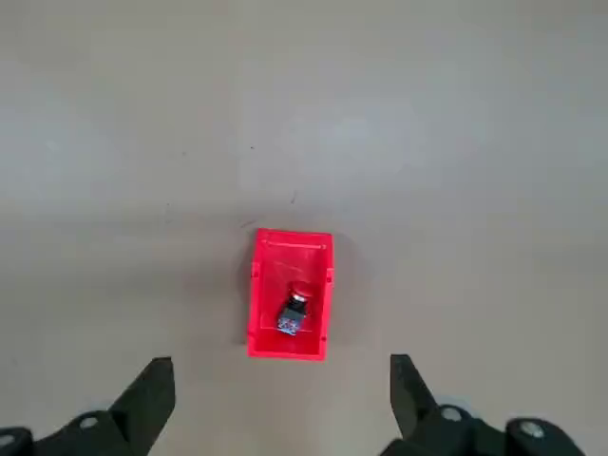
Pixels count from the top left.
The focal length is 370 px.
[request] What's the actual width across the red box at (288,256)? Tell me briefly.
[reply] Width-wise, the red box at (288,256) comes in at 11.4 cm.
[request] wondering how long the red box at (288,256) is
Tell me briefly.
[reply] The physical length of the red box at (288,256) comes to roughly 18.4 cm.
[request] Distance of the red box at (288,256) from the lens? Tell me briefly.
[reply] The red box at (288,256) lies at roughly 57.1 cm from the camera.
